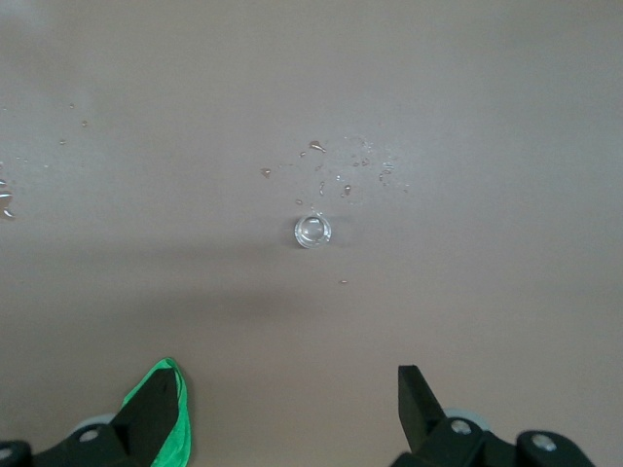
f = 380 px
Q1. How far is pixel x=110, y=125 from me, looking through this camera, in m? Roughly is fine. Reply in plain English.
A1. It's 0.58 m away.

Q2. So how far away from us is pixel x=539, y=448 in this picture, in m? Roughly is fine. Reply in plain English.
A2. Around 0.09 m.

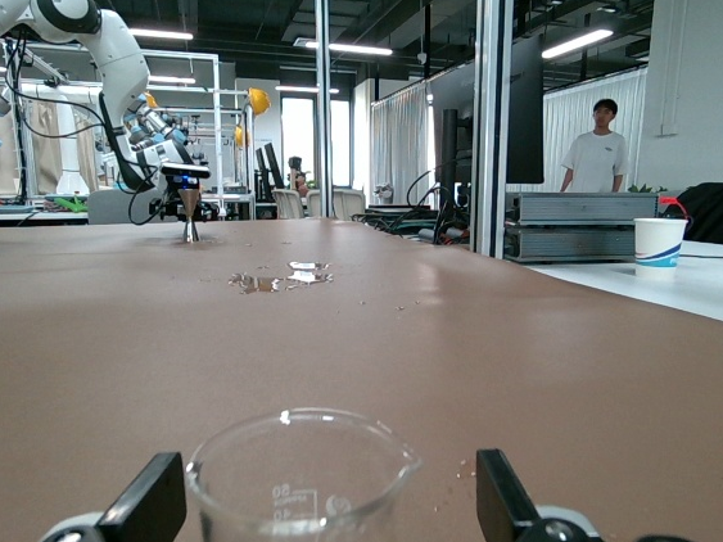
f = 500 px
Q3. How far is pixel x=602, y=452 from me, looking through this camera, in m? Roughly is fine. Reply in plain English.
A3. It's 0.23 m away.

Q4. So how far away from us is pixel x=117, y=98 in this picture, in m? Roughly is fine. Reply in plain English.
A4. Around 1.18 m.

